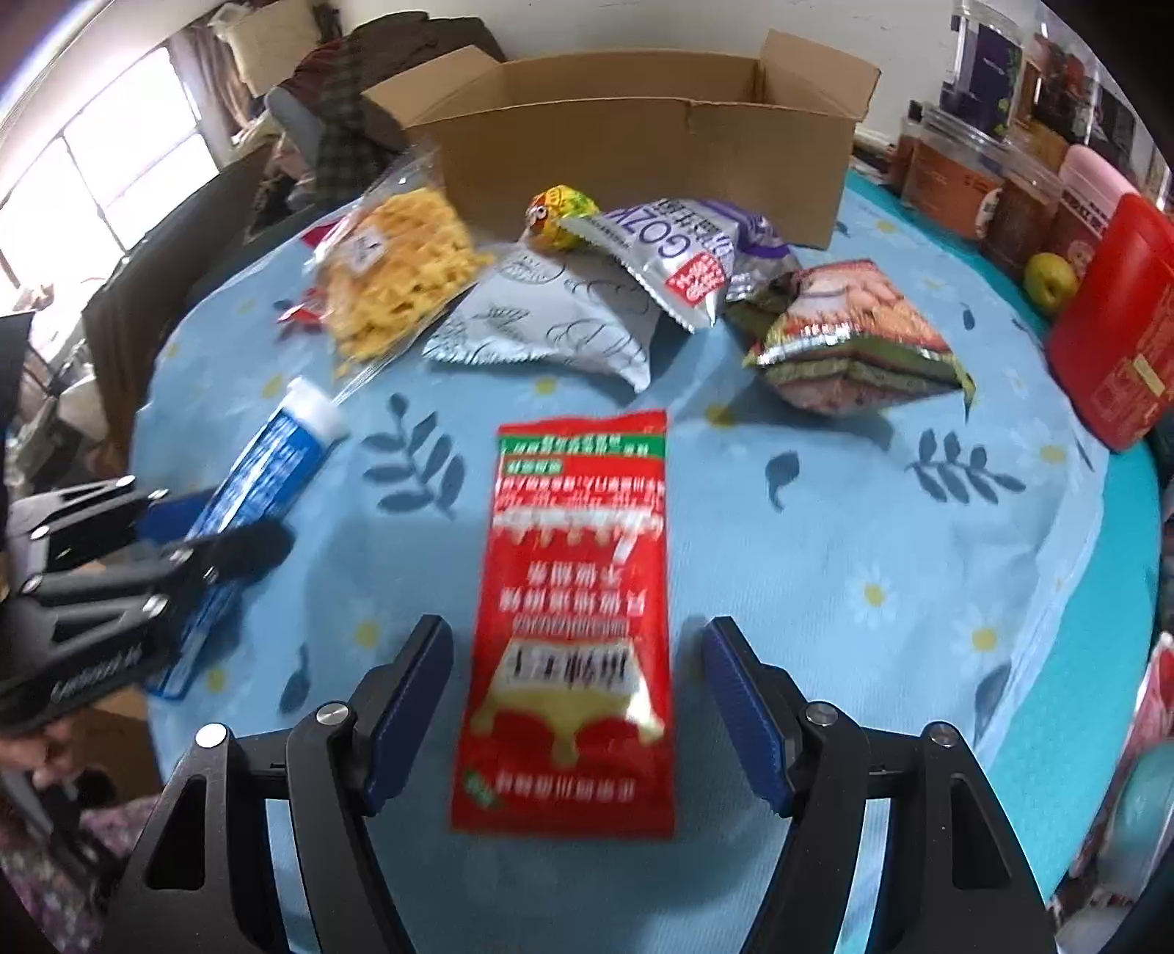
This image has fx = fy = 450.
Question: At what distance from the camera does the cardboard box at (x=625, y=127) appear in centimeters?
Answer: The cardboard box at (x=625, y=127) lies at roughly 15.6 cm from the camera.

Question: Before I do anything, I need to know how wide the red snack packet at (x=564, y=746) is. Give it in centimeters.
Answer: From the image, the width of the red snack packet at (x=564, y=746) is estimated at 5.3 cm.

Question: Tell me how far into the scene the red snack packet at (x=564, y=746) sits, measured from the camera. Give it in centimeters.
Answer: The image puts the red snack packet at (x=564, y=746) at a depth of 10.4 cm.

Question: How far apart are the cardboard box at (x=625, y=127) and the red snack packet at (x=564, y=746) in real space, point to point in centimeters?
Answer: The actual distance between the cardboard box at (x=625, y=127) and the red snack packet at (x=564, y=746) is close to 24.3 cm.

